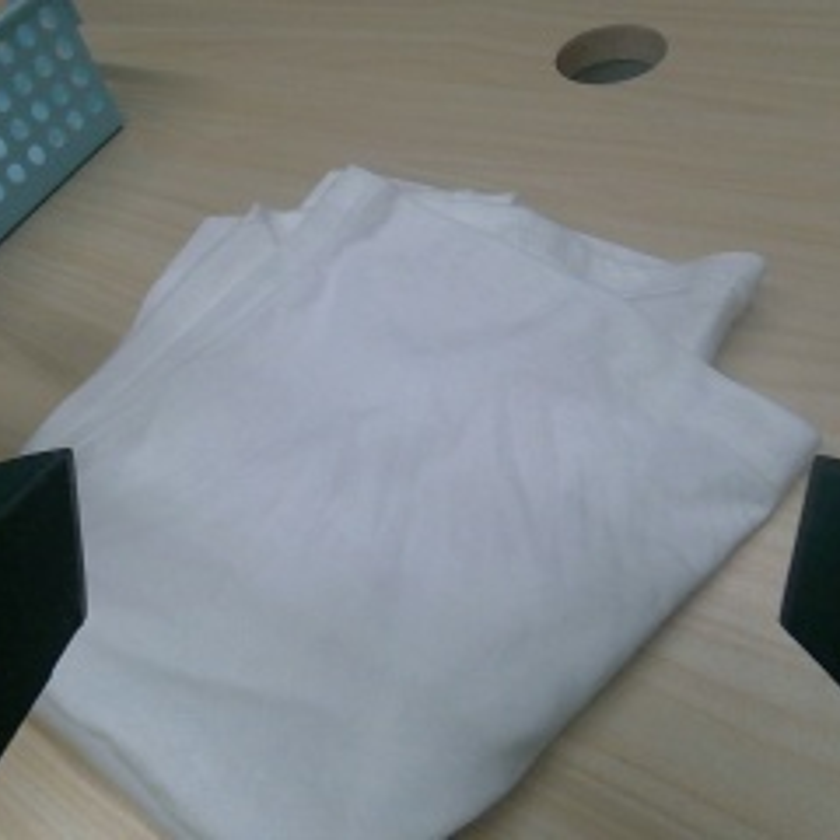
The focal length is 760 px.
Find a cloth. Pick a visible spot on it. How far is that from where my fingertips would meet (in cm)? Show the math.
Where the fingertips would meet: pixel (416, 464), depth ≈ 11.2 cm
Cloth: pixel (432, 463), depth ≈ 22.6 cm
Ahead = object depth - fingertip depth = 22.6 - 11.2 = 11.4 cm
Right of the fingertips ≈ 1.4 cm
Down from the fingertips ≈ 0.7 cm
Total distance = √(ahead² + right² + down²) = √(11.4² + 1.4² + 0.7²) = 11.5 cm
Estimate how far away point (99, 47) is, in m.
0.51
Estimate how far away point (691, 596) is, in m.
0.20
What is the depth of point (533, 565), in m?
0.20
